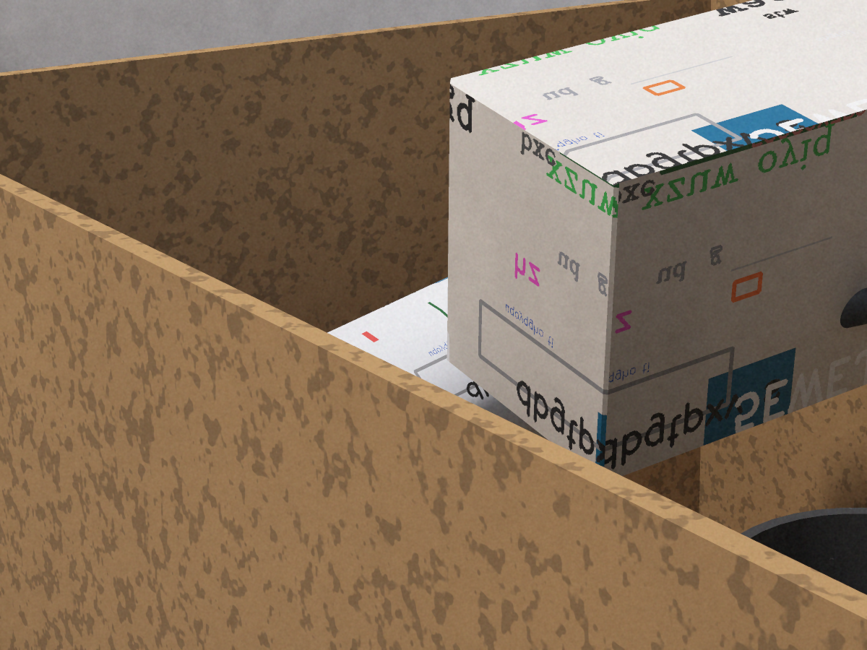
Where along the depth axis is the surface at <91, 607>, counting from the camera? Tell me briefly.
I'd estimate 47.6 centimetres.
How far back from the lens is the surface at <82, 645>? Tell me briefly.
Roughly 48.4 centimetres.
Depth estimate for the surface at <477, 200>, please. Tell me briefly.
The surface at <477, 200> sits about 51.8 centimetres away.
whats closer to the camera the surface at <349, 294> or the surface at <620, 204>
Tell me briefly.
Going with the surface at <620, 204>.
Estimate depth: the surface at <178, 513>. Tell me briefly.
Close to 42.9 centimetres.
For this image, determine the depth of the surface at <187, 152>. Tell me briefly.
Maybe 64.0 centimetres.
